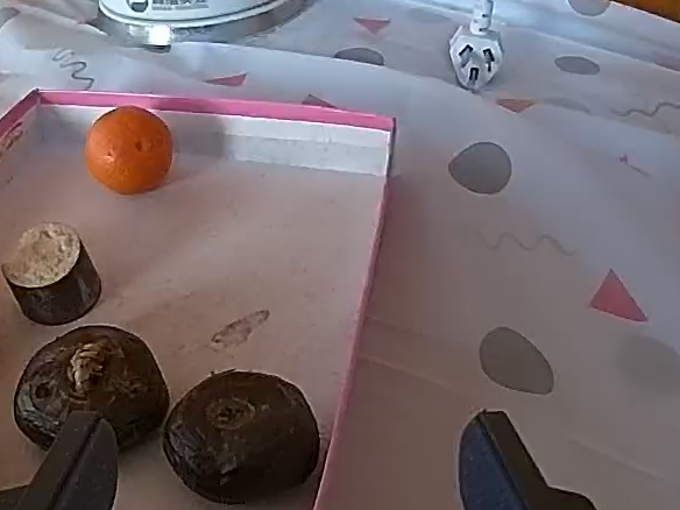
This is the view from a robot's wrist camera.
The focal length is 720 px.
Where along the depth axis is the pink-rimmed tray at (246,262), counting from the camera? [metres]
Approximately 0.282 metres.
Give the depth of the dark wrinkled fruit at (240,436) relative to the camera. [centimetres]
Roughly 17.7 centimetres.
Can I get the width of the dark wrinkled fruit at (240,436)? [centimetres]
Somewhere near 4.0 centimetres.
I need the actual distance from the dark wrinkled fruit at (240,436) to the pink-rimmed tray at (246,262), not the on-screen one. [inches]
They're about 4.4 inches apart.
